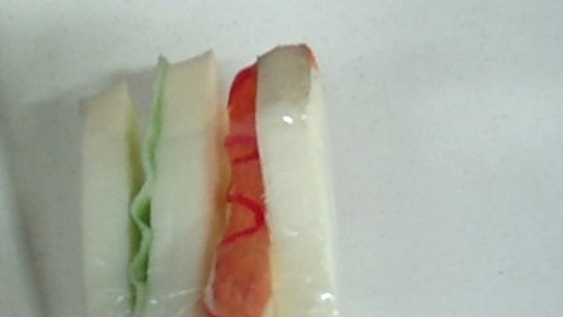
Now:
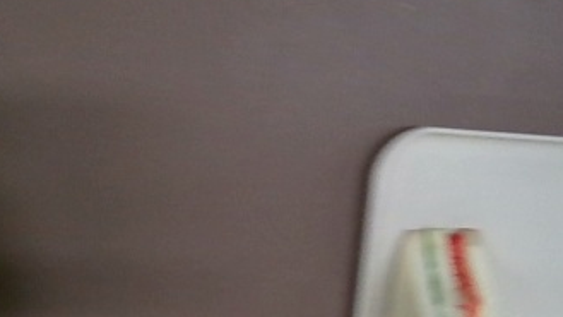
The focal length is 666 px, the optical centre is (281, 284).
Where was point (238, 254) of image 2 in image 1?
out of view
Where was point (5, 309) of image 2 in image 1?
out of view
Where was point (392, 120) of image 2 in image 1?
out of view
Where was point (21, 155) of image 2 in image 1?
out of view
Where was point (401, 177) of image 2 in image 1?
out of view
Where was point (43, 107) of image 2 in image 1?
out of view
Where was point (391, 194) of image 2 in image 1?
out of view
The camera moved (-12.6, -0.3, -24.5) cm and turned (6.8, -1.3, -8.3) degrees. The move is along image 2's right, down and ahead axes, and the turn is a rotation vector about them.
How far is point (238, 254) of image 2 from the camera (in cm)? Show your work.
Match in image 1: out of view, so can't triangulate
Depth ≈ 41.5 cm
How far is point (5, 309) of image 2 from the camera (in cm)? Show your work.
Match in image 1: out of view, so can't triangulate
Depth ≈ 40.0 cm
